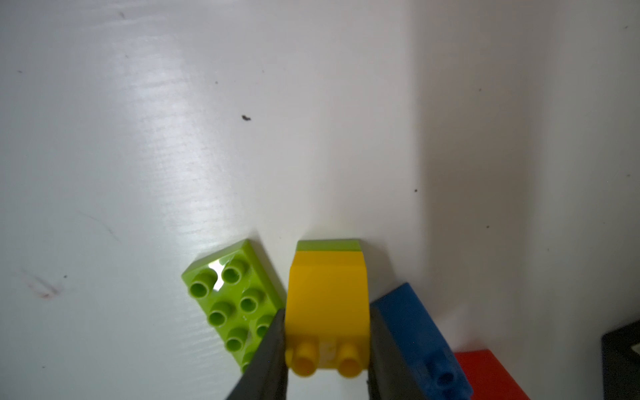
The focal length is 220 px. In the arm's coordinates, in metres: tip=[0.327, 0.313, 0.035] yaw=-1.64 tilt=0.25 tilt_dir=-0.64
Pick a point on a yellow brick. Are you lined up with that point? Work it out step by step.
Yellow brick: pixel (327, 332)
Going straight down, the gripper lands at: (333, 327)
Offset right in the picture ≈ -0.005 m
Offset up in the picture ≈ 0.009 m, ignoring height (the point only appears below the landing spot because of the viewpoint)
Picture right, in the arm's axes = (cos(yaw), sin(yaw)) = (cos(-1.64), sin(-1.64)) = (-0.069, -0.998)
Picture up, in the arm's axes = (-sin(yaw), cos(yaw)) = (0.998, -0.069)
Move = offset right × picture right + offset up × picture up = -0.005 × (-0.069, -0.998) + 0.009 × (0.998, -0.069) = (0.009, 0.004) m
Goal = tip + move = (0.327, 0.313) + (0.009, 0.004) = (0.336, 0.317) m
Distance to move = √(0.009² + 0.004²) = 0.010 m
Lined up (within 0.02 m)? 0.010 < 0.02, so yes
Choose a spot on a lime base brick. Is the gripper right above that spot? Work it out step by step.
Lime base brick: pixel (227, 282)
Going straight down, the gripper lands at: (333, 327)
Offset right in the picture ≈ -0.046 m
Offset up in the picture ≈ 0.014 m
Picture right, in the arm's axes = (cos(yaw), sin(yaw)) = (cos(-1.64), sin(-1.64)) = (-0.069, -0.998)
Picture up, in the arm's axes = (-sin(yaw), cos(yaw)) = (0.998, -0.069)
Move = offset right × picture right + offset up × picture up = -0.046 × (-0.069, -0.998) + 0.014 × (0.998, -0.069) = (0.017, 0.045) m
Goal = tip + move = (0.327, 0.313) + (0.017, 0.045) = (0.344, 0.358) m
Distance to move = √(0.017² + 0.045²) = 0.048 m
Lined up (within 0.02 m)? 0.048 ≥ 0.02, so no
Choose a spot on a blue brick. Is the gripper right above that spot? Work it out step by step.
Blue brick: pixel (432, 363)
Going straight down, the gripper lands at: (333, 327)
Offset right in the picture ≈ 0.040 m
Offset up in the picture ≈ -0.013 m
Picture right, in the arm's axes = (cos(yaw), sin(yaw)) = (cos(-1.64), sin(-1.64)) = (-0.069, -0.998)
Picture up, in the arm's axes = (-sin(yaw), cos(yaw)) = (0.998, -0.069)
Move = offset right × picture right + offset up × picture up = 0.040 × (-0.069, -0.998) + (-0.013) × (0.998, -0.069) = (-0.016, -0.039) m
Goal = tip + move = (0.327, 0.313) + (-0.016, -0.039) = (0.311, 0.274) m
Distance to move = √((-0.016)² + (-0.039)²) = 0.042 m
Lined up (within 0.02 m)? 0.042 ≥ 0.02, so no
